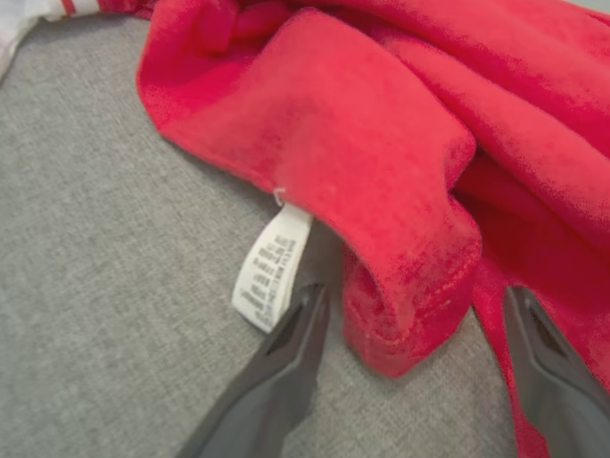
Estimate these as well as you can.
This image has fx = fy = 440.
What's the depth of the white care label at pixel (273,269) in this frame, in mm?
111 mm

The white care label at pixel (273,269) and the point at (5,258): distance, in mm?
74 mm

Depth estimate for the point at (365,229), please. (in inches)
3.7 in

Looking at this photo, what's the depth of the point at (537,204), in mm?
107 mm

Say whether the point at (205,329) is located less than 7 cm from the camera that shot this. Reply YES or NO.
NO

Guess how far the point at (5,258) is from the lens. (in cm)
13.3 cm

